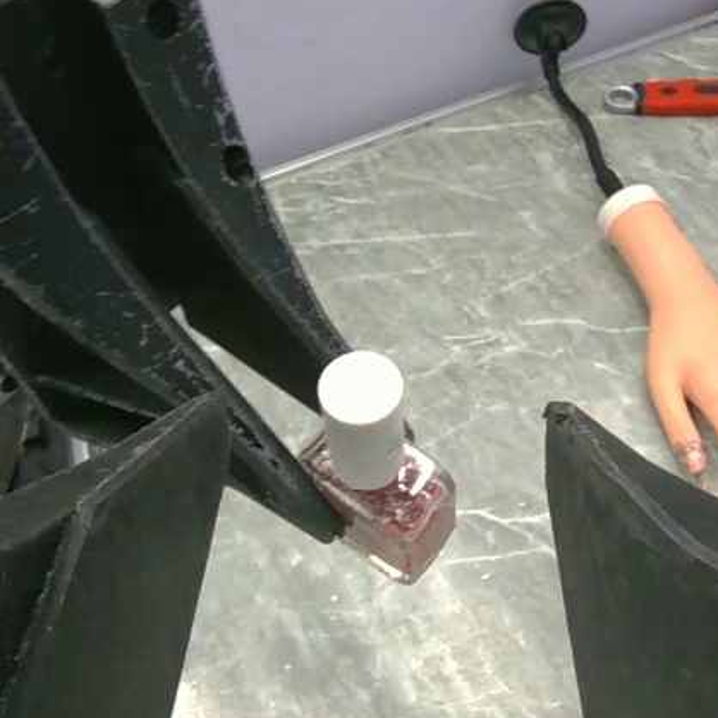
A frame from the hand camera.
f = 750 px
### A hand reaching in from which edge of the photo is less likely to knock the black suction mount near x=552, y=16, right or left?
left

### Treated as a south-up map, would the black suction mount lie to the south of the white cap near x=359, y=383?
yes

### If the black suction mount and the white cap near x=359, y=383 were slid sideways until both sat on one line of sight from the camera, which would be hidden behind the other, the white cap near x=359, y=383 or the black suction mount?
the black suction mount

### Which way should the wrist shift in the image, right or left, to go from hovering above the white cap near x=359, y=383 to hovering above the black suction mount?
right

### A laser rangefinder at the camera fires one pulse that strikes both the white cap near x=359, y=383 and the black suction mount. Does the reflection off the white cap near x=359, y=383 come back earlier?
yes

